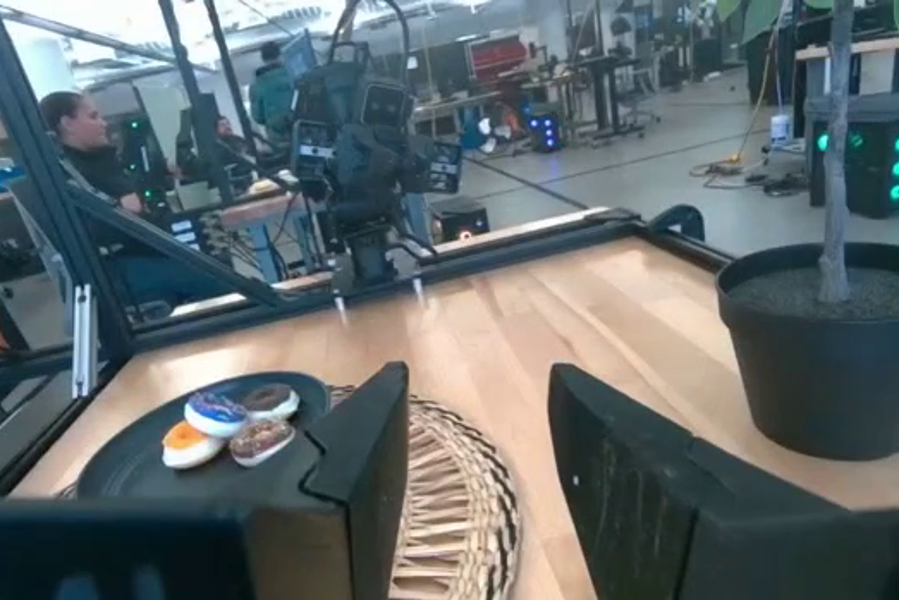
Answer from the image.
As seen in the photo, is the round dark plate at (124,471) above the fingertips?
No
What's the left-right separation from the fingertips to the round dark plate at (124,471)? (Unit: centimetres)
Left: 24.6 cm
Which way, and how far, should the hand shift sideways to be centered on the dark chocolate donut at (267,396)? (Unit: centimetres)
Left: 14.5 cm
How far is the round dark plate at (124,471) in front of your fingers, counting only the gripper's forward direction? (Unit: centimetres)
Roughly 26.9 cm
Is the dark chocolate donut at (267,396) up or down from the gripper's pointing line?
Down
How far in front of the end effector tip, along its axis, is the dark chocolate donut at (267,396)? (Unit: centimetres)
Roughly 33.2 cm
